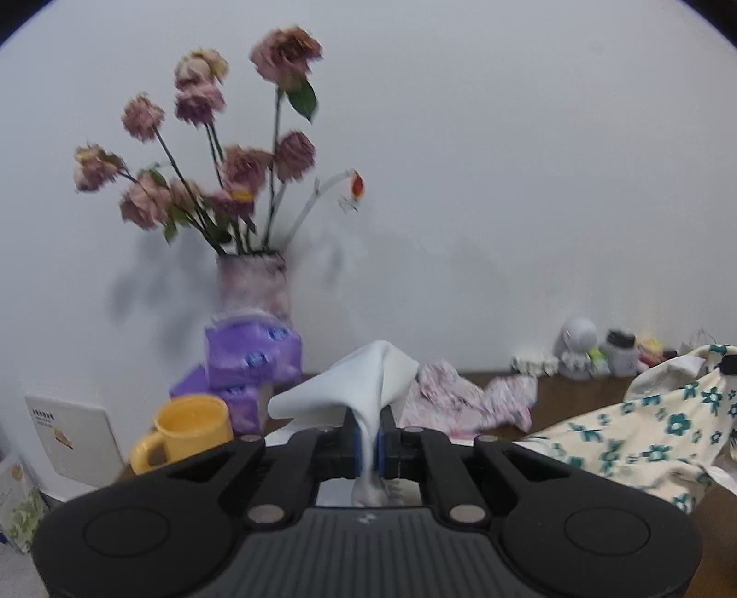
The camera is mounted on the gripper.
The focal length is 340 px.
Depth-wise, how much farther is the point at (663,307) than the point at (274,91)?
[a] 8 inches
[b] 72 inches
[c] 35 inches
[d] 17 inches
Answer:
a
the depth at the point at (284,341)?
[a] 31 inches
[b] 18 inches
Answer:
b
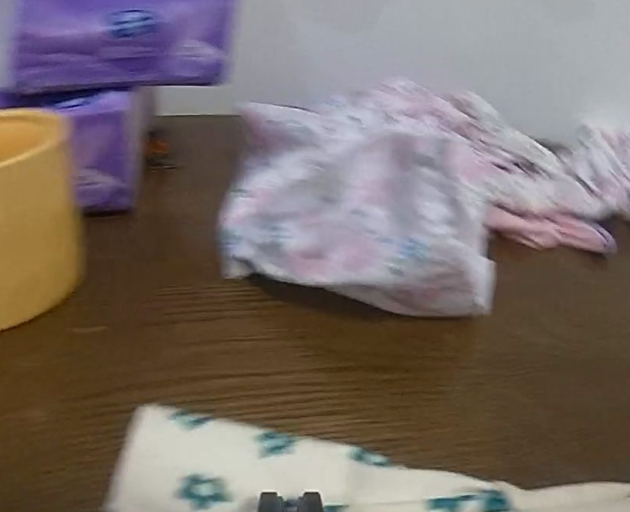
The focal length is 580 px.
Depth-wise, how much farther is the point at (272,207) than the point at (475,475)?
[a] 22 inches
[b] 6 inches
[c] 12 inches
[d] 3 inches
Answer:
d
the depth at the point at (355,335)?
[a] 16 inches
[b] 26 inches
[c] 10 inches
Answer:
c
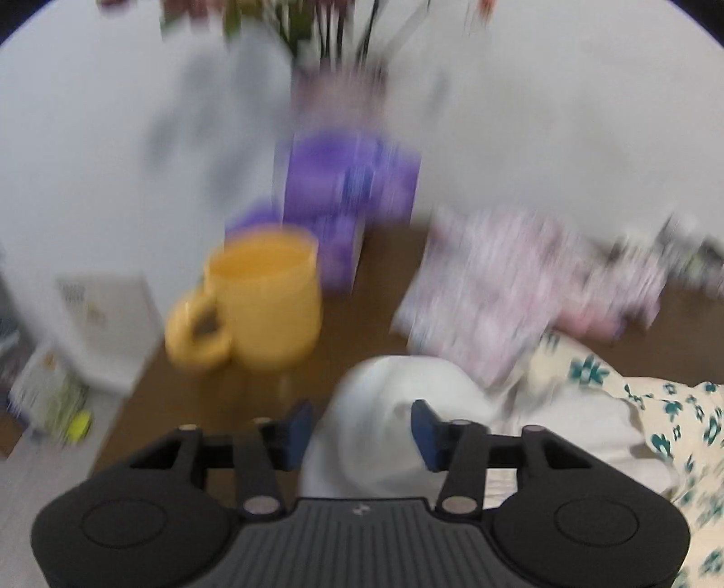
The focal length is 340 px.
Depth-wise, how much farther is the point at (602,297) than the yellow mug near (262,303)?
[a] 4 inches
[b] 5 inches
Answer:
b
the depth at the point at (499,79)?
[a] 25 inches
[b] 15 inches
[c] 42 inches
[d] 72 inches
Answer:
b
